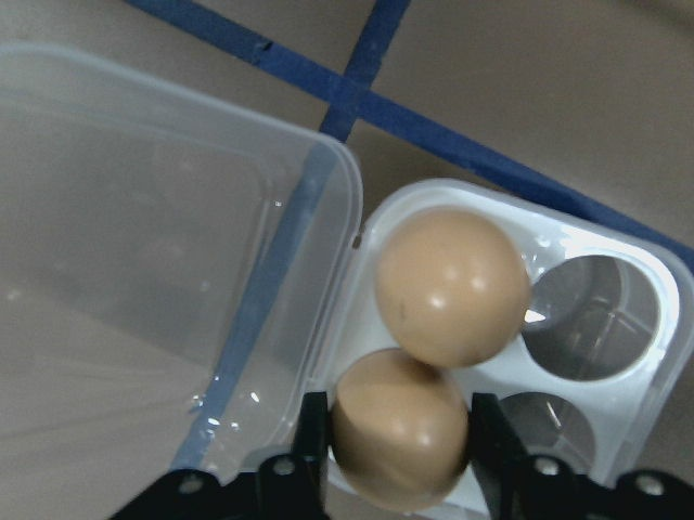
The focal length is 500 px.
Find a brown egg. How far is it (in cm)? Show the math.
Pixel: (398, 414)
Opposite edges: (333, 430), (467, 430)
Apparent size = 467 - 333 = 134 px
Actual size ~ 3.6 cm
Distance = focal length * actual size / apparent size = 500 * 3.6 / 134 = 13.4 cm
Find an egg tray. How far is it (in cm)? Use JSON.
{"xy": [583, 408], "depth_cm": 15.5}
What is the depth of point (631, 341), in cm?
15.8
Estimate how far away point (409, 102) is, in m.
0.169
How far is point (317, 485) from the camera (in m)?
0.117
